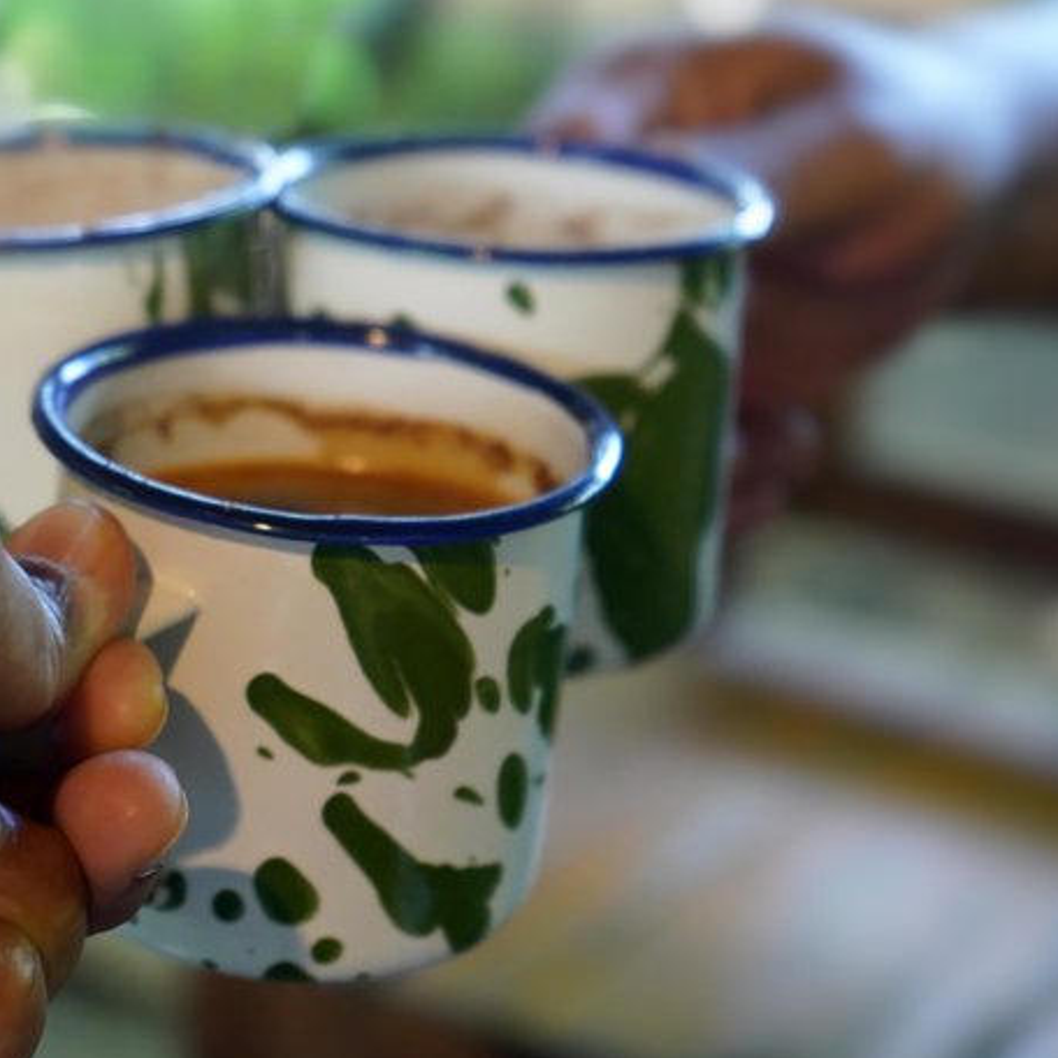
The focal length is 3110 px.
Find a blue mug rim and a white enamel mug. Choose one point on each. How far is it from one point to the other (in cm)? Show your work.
Blue mug rim: at (302, 523), depth ≈ 39.6 cm
White enamel mug: at (339, 632), depth ≈ 40.2 cm
Gap in the image plane ≈ 1.5 cm
Depth gap = 40.2 - 39.6 = 0.6 cm
Distance = √(gap in the image plane² + depth gap²) = √(1.5² + 0.6²) = 1.6 cm
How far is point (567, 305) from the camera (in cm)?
47.8
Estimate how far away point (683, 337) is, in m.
0.48
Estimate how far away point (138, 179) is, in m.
0.54
